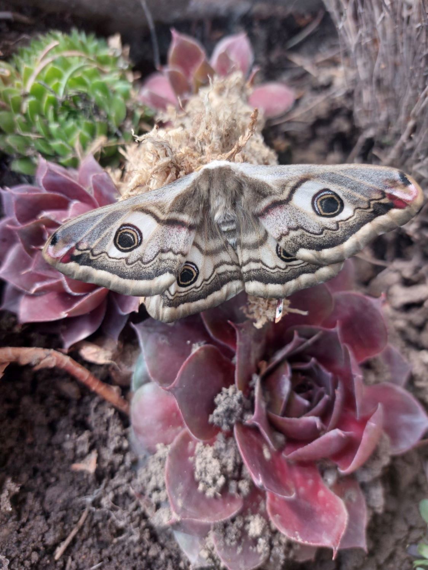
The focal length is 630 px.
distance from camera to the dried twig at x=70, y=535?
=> Around 0.12 meters
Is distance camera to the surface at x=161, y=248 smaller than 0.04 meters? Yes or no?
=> No
